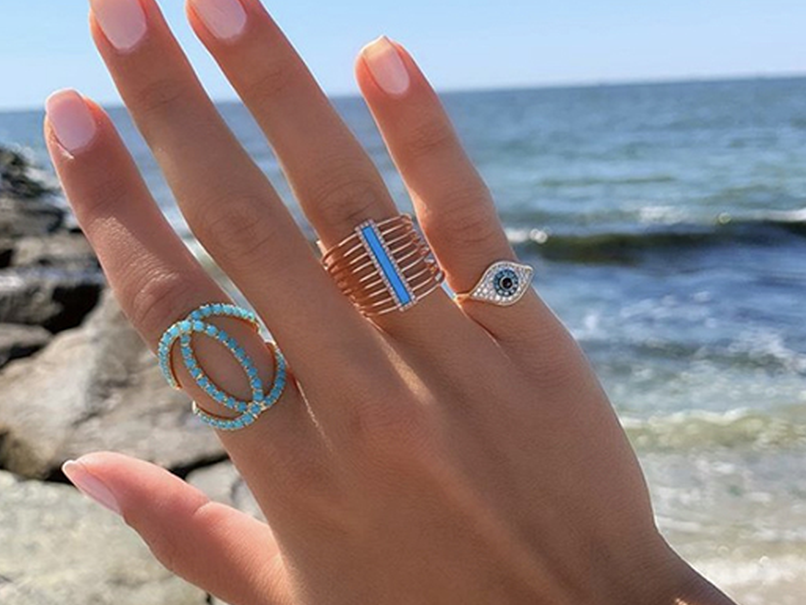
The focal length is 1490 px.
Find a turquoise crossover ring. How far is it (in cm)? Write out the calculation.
Location: (238, 354)
Opposite edges: (181, 319), (261, 412)
Apparent size = √((261 − 181)² + (412 − 319)²) = 123 px
True size ≈ 2.2 cm
Distance = focal length × true size / apparent size = 1490 × 2.2 / 123 = 26.7 cm
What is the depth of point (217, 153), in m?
0.277
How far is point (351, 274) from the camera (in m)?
0.273
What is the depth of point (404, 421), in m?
0.268
